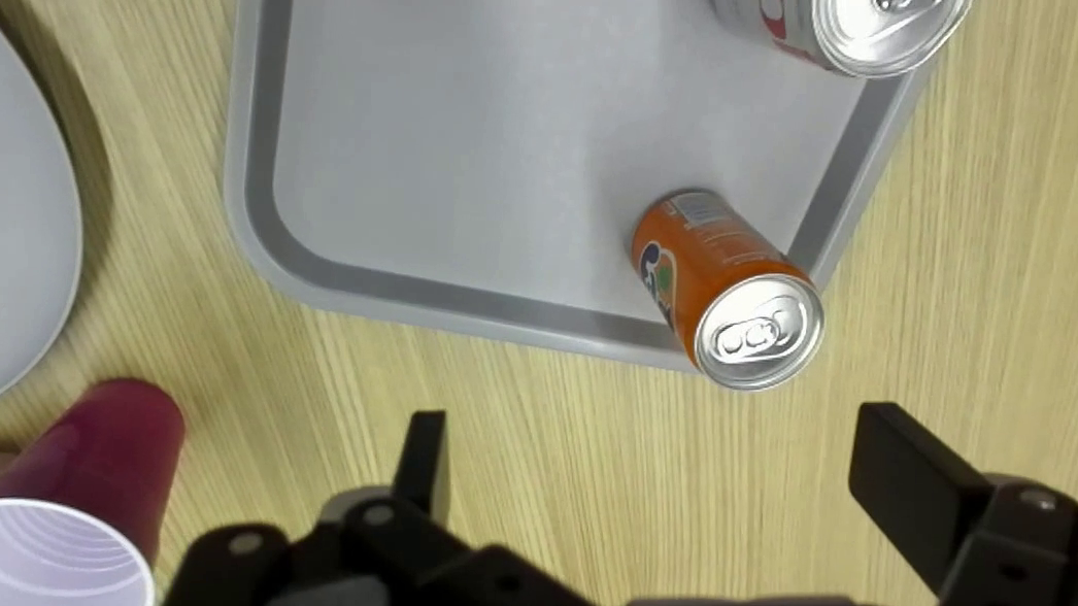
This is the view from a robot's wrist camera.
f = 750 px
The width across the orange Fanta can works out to 2 in.
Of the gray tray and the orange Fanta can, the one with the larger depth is the gray tray.
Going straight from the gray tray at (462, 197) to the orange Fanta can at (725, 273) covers 5 in.
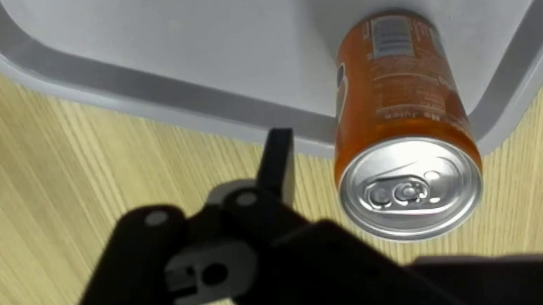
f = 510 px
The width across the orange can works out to 2 in.
